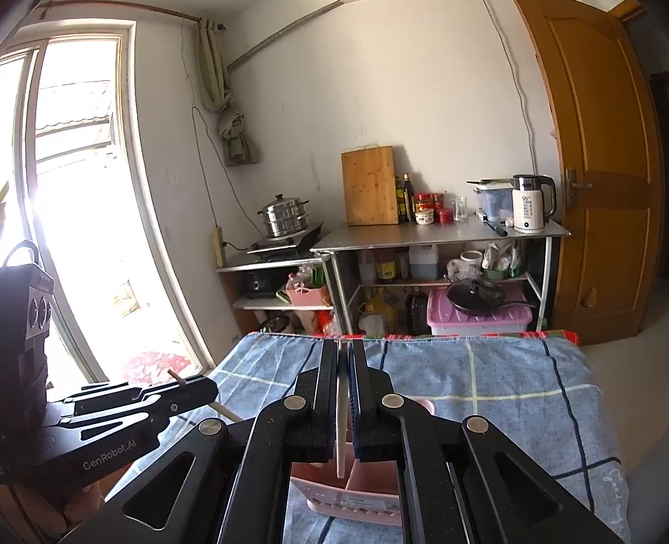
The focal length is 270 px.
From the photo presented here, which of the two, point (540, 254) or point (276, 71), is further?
point (276, 71)

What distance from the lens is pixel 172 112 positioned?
3.771ft

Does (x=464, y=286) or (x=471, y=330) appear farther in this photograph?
(x=464, y=286)

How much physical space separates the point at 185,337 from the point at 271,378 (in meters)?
1.18

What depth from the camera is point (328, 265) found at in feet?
4.27

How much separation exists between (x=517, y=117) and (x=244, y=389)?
171.4 cm

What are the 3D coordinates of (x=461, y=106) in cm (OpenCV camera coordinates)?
(68.9, -91.5, 116.9)

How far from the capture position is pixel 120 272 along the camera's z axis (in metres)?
2.98

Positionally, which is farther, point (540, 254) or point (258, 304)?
point (258, 304)

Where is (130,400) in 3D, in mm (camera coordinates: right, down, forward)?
(-135, 83, 127)

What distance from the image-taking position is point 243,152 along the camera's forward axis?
161.4cm

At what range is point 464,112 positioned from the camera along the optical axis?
1179 mm

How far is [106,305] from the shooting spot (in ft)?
9.27

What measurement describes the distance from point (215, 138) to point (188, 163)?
0.964 feet

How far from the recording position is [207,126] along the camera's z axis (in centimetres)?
140.1

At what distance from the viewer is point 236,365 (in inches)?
22.69

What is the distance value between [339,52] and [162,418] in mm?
1817
